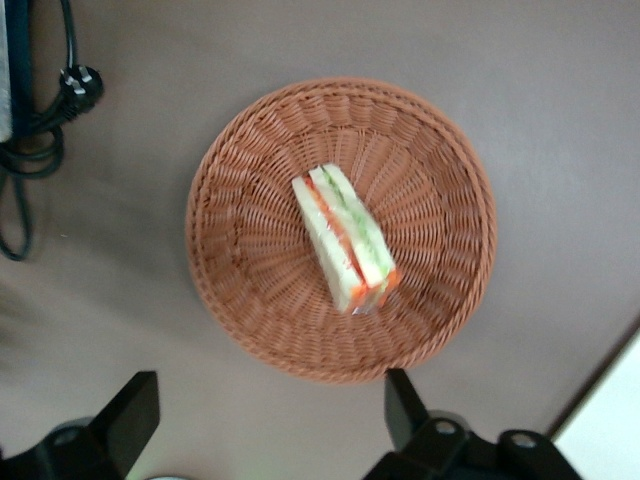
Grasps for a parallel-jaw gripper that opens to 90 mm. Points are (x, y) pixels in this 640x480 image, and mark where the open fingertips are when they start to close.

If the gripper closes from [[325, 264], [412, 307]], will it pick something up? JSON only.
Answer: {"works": false, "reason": "slips"}

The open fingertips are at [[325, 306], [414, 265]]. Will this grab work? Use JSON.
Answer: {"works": true}

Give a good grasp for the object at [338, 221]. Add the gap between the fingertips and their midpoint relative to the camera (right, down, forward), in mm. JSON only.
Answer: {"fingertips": [[319, 282], [402, 242]], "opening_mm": 76, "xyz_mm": [31, 14, 319]}

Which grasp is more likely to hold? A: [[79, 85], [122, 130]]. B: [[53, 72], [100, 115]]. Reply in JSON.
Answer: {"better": "B", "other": "finger_hits_object"}

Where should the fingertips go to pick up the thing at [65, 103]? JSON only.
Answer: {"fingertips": [[53, 65], [103, 115]]}

